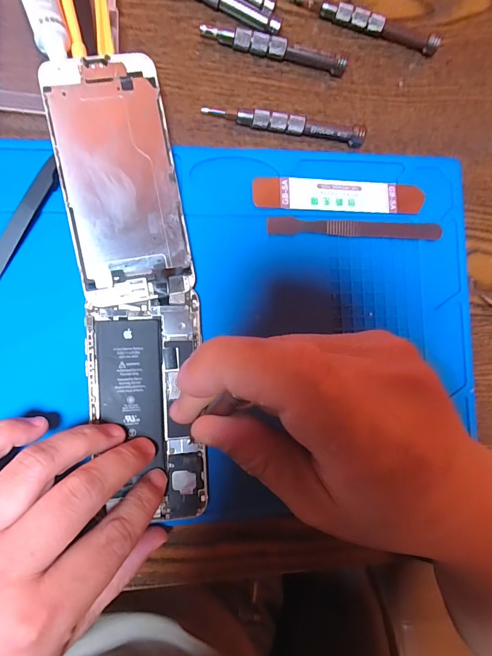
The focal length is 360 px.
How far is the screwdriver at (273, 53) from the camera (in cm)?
22.8
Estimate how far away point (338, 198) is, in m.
0.23
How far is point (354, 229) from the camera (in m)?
0.23
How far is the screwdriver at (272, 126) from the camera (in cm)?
22.8
